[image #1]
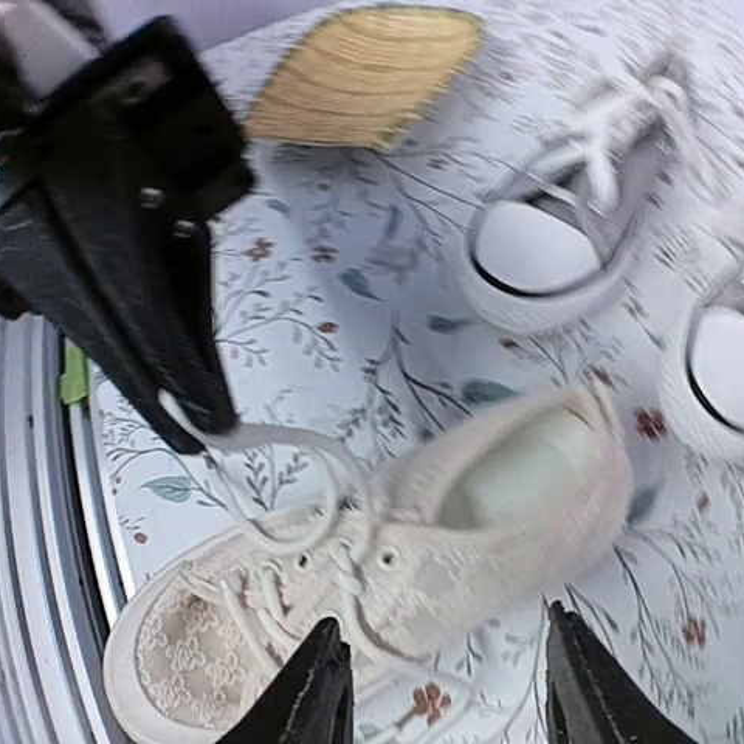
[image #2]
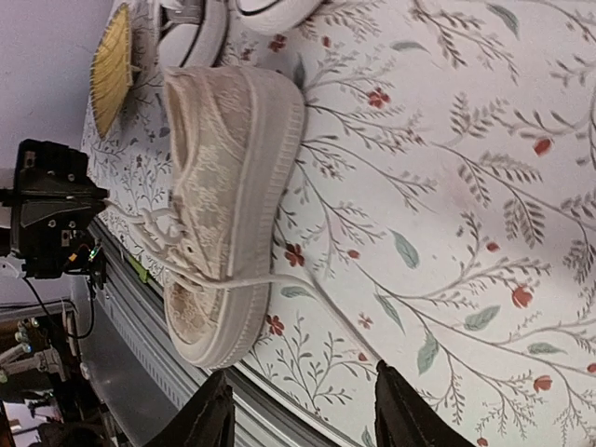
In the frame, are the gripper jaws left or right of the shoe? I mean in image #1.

left

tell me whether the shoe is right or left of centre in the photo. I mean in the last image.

left

